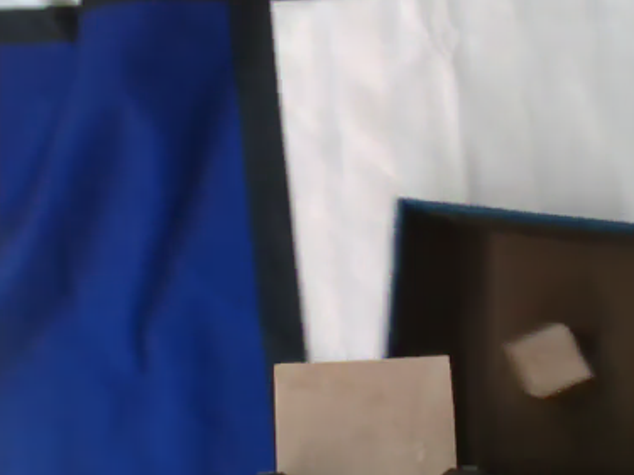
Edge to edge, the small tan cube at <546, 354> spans 3.3 centimetres.
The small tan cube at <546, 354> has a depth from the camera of 40.0 centimetres.
